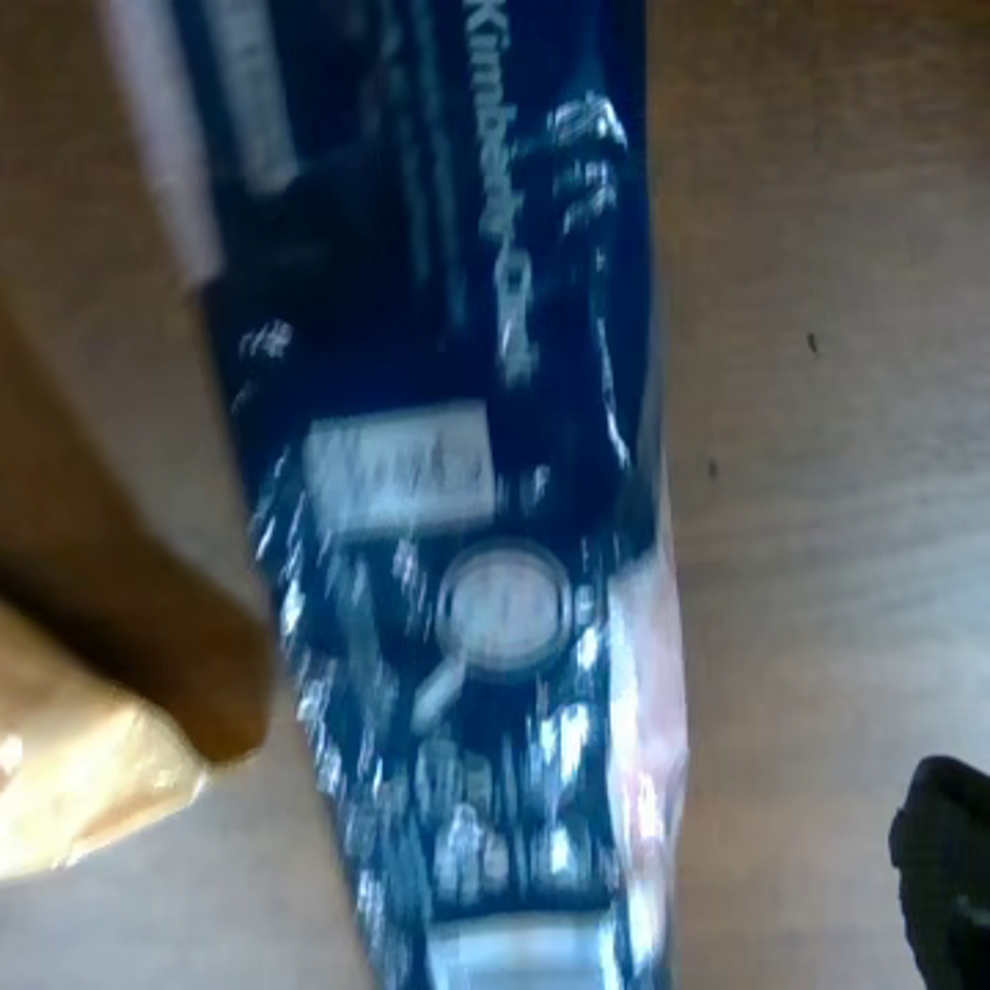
In the robot's wrist image, does the tool tip move up or down to aim at the blue box at pixel (463, 496)? Reply in plain English. As shown by the wrist cam, the gripper reaches the blue box at pixel (463, 496) in aim by moving up.
The blue box at pixel (463, 496) — how far ahead of the fingertips along the approach axis? Reply in plain English. Looking down the gripper's axis, the fingertips are behind the blue box at pixel (463, 496) by 2.8 cm.
